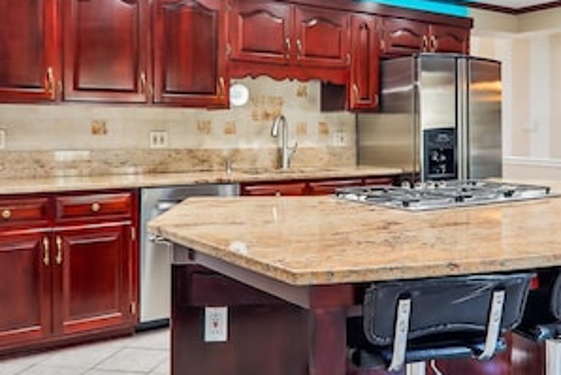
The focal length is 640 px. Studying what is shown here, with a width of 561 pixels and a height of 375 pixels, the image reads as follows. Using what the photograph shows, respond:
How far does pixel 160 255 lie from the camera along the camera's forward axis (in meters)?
4.02

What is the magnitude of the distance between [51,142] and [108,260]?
99cm

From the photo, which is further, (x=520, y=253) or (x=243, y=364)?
(x=243, y=364)

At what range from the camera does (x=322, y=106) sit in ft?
17.2

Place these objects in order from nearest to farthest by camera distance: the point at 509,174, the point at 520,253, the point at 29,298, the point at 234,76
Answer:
the point at 520,253 < the point at 29,298 < the point at 234,76 < the point at 509,174

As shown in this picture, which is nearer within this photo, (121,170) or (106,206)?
(106,206)

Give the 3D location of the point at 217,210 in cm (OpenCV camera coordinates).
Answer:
(-24, 8, 264)

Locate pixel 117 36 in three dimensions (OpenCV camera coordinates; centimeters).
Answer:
(-99, -94, 412)

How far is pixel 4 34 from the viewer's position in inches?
151

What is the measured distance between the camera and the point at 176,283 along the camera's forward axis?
2.24m

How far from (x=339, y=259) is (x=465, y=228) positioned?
598 mm

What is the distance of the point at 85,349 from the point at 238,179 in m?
1.26

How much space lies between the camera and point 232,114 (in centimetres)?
493

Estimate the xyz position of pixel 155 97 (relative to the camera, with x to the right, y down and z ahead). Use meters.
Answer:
(-0.78, -0.59, 4.26)

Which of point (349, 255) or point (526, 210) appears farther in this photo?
point (526, 210)

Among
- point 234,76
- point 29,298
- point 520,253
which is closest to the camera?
point 520,253

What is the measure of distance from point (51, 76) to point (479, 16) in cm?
368

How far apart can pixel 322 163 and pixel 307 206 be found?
102 inches

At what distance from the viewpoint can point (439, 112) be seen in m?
4.90

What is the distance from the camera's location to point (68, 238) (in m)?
3.76

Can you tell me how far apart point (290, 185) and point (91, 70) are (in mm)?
1424

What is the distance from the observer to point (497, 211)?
2359mm

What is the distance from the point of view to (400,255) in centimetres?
159
